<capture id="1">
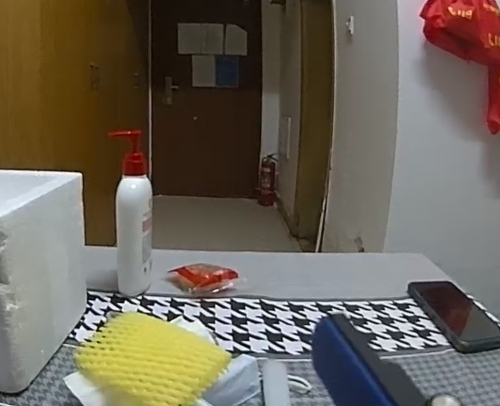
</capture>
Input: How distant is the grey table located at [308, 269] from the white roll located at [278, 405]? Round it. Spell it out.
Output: Thirty-two centimetres.
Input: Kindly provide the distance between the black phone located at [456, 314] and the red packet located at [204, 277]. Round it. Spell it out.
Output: Thirty-two centimetres.
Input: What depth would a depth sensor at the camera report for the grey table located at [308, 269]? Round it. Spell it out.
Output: Sixty-three centimetres.
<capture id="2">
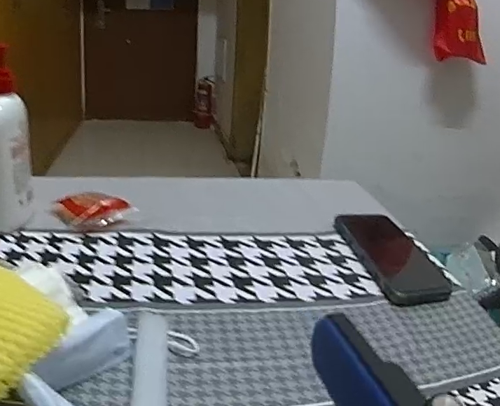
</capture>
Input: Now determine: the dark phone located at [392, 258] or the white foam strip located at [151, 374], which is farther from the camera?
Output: The dark phone.
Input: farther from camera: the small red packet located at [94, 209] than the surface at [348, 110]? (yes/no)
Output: No.
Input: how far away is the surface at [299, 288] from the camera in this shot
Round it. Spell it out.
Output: Thirty-eight centimetres.
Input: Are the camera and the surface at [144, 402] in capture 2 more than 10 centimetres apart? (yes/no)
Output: Yes.
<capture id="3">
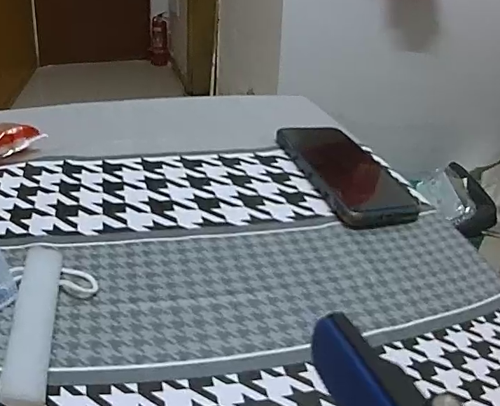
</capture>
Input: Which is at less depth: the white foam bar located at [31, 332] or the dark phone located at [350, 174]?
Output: The white foam bar.
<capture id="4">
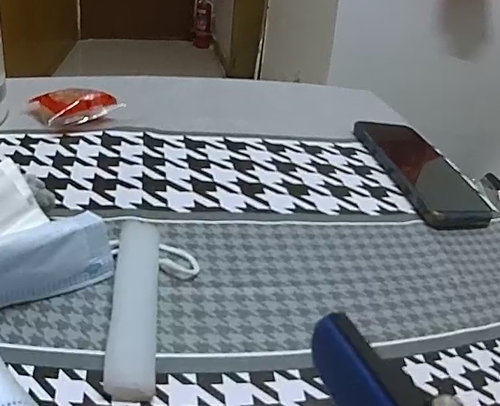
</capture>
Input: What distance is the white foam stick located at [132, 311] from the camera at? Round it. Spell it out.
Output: Nineteen centimetres.
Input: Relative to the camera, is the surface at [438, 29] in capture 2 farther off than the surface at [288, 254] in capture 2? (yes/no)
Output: Yes.
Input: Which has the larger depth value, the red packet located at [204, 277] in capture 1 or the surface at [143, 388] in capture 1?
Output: The red packet located at [204, 277] in capture 1.
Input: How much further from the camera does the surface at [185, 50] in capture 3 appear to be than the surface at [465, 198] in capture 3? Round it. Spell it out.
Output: One hundred twenty-eight centimetres.
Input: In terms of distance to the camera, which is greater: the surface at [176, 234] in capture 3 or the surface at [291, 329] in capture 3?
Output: The surface at [176, 234] in capture 3.
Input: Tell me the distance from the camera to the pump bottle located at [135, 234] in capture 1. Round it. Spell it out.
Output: Forty-nine centimetres.
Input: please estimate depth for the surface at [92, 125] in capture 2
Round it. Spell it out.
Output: Three hundred fifty-nine centimetres.
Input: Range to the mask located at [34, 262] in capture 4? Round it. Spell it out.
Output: Eighteen centimetres.
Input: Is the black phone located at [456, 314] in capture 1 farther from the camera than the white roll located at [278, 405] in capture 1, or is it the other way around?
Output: The black phone.
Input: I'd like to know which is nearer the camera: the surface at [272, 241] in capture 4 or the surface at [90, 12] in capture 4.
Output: The surface at [272, 241] in capture 4.
